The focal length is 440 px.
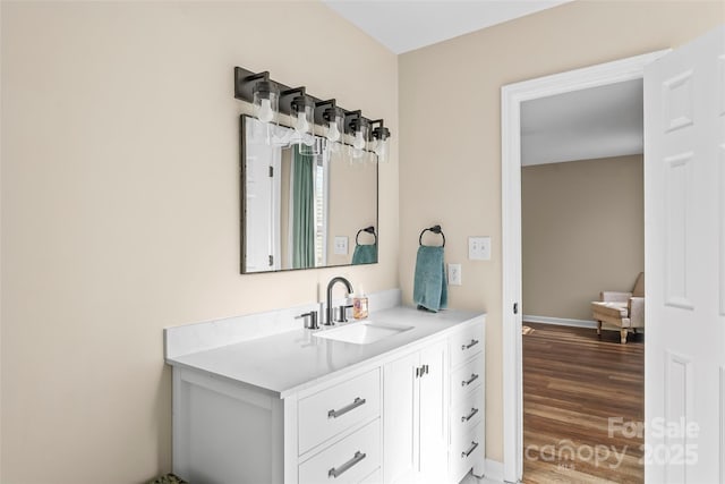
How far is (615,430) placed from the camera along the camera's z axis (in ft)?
9.54

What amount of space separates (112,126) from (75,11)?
1.06ft

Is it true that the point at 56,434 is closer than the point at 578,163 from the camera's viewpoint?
Yes

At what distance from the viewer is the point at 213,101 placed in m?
1.65

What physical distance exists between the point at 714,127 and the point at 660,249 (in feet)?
1.66

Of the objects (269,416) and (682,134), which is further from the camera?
(682,134)

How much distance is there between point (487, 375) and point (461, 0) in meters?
1.91

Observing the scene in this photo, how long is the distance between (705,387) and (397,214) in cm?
166

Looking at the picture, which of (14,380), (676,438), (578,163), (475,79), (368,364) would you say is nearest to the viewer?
(14,380)

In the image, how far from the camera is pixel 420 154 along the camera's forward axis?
2.63 meters

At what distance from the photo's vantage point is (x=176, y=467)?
1506mm

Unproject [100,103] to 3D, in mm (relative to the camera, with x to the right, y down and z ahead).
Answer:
(-786, -414, 1330)

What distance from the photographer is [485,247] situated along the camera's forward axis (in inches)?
94.0

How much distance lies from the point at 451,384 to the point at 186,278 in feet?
4.14

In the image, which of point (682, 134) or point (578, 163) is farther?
point (578, 163)

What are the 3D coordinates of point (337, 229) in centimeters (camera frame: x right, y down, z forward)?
(-13, -6, 221)

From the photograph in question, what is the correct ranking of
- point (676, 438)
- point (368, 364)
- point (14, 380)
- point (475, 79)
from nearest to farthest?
point (14, 380), point (368, 364), point (676, 438), point (475, 79)

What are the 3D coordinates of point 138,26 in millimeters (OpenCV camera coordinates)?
(-721, -694, 1431)

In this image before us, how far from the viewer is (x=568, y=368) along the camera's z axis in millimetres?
4301

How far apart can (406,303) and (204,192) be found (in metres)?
1.48

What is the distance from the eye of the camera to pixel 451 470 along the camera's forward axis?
2061 mm

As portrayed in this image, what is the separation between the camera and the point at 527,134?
493cm

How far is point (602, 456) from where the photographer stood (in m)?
2.53
